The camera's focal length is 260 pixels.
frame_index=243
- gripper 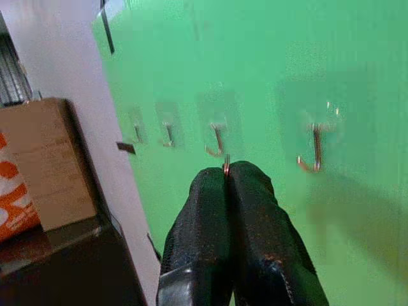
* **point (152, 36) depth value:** 23.4cm
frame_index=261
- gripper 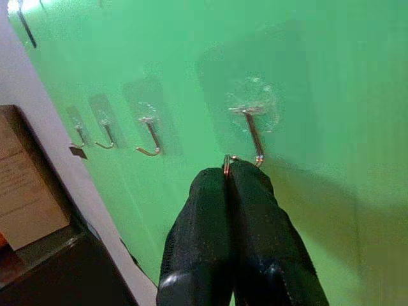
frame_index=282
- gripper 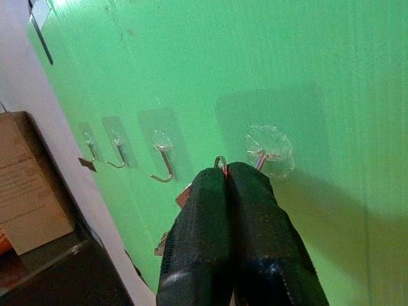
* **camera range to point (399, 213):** 8.1cm
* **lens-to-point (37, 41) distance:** 33.4cm
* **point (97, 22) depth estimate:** 18.3cm
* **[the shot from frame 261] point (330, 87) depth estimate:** 8.0cm
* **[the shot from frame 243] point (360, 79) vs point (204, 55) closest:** point (360, 79)
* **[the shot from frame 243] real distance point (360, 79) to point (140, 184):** 38.6cm
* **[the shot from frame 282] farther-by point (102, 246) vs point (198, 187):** 69.0cm
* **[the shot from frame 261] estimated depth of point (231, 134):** 12.0cm
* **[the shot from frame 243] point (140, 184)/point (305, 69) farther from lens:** point (140, 184)
